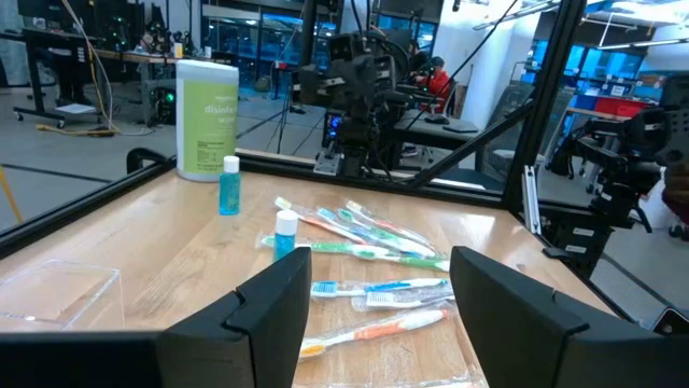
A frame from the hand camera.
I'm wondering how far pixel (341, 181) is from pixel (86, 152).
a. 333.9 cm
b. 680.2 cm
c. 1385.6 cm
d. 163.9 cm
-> a
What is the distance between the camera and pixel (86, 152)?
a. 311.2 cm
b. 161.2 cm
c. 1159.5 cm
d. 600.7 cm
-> a
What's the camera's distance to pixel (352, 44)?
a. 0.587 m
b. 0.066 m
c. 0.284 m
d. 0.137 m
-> a
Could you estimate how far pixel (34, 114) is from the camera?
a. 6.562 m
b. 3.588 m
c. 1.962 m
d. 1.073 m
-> b
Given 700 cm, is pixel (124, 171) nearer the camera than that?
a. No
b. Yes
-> b
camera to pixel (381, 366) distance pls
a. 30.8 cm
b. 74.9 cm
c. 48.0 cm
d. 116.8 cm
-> a
